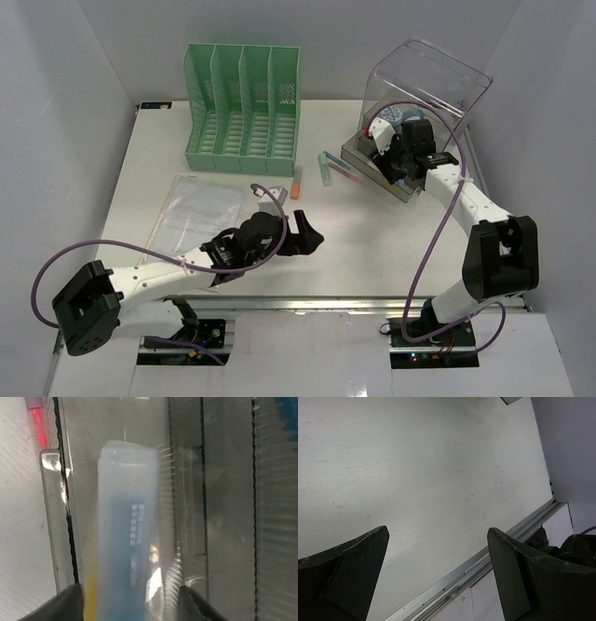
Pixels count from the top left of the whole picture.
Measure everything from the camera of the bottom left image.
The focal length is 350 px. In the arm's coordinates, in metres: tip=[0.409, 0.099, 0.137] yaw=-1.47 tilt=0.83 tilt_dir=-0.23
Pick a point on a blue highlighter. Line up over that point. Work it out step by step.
Blue highlighter: pixel (124, 514)
Going straight down, the gripper lands at: (113, 581)
Gap right in the picture ≈ 0.005 m
Gap up in the picture ≈ 0.034 m
Picture right, in the arm's axes = (cos(yaw), sin(yaw)) = (cos(-1.47), sin(-1.47)) = (0.101, -0.995)
Picture up, in the arm's axes = (-sin(yaw), cos(yaw)) = (0.995, 0.101)
Move = gap right · picture right + gap up · picture up = 0.005 · (0.101, -0.995) + 0.034 · (0.995, 0.101) = (0.034, -0.002) m
Goal = tip + move = (0.409, 0.099) + (0.034, -0.002) = (0.443, 0.097) m
Length of the move = √(0.034² + (-0.002)²) = 0.034 m
Lined up to begin with (within 0.02 m)? 0.034 ≥ 0.02, so no
